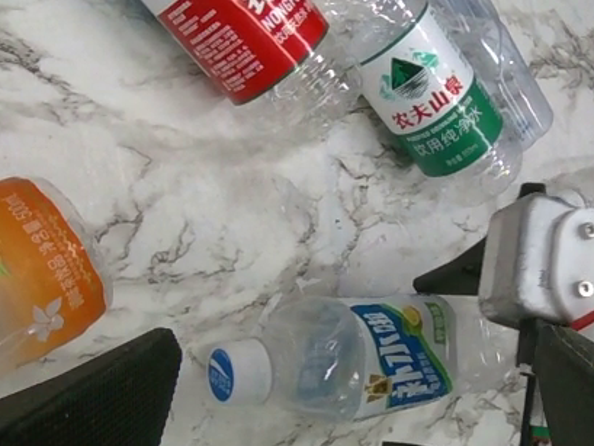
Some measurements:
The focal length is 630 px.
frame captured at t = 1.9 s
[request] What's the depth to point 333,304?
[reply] approximately 0.319 m
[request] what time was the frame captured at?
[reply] 1.9 s
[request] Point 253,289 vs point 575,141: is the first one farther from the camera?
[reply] no
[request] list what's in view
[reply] plastic bottles, marble-patterned surface, gripper parts
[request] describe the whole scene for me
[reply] Several plastic drink bottles lie on a white surface with grey marble-like veining. Their labels come in different colours, including red, green, blue and orange. Dark gripper parts show at the lower left and right, with a grey metal piece on the right.
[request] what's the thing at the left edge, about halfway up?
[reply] A bottle with an orange label
